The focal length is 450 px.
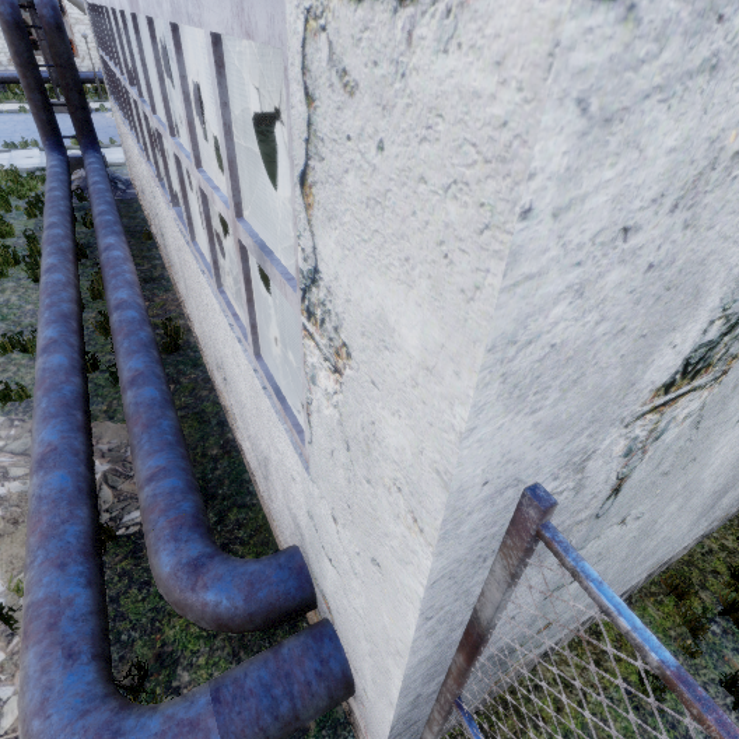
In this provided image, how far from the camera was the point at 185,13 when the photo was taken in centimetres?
280

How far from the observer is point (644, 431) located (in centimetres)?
196

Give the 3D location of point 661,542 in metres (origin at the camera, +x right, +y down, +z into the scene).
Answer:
(2.67, 1.57, 4.09)

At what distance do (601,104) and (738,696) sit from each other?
6106 mm

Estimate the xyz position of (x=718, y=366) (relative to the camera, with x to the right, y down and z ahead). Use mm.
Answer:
(1548, -17, 1951)

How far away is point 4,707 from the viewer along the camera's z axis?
165 inches

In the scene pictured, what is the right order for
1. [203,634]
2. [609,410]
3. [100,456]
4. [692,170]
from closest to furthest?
[692,170]
[609,410]
[203,634]
[100,456]

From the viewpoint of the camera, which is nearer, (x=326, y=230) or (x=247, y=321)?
(x=326, y=230)

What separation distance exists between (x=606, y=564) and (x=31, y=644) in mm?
4353

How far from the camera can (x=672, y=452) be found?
242 centimetres

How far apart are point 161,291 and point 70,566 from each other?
24.0ft

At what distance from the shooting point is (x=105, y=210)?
1024cm

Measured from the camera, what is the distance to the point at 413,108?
1.01 meters

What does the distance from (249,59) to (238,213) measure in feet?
53.7

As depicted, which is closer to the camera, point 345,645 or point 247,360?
point 345,645

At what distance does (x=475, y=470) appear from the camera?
4.45ft

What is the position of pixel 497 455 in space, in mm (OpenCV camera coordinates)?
(393, 262, 1373)

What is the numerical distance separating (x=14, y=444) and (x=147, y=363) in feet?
7.87

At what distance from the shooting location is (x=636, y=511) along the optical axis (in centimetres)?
281

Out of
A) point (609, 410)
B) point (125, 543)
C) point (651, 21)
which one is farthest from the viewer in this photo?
point (125, 543)

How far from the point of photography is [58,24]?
12.5 meters

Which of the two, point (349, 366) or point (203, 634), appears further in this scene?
point (203, 634)

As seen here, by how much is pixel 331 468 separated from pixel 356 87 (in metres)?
1.82
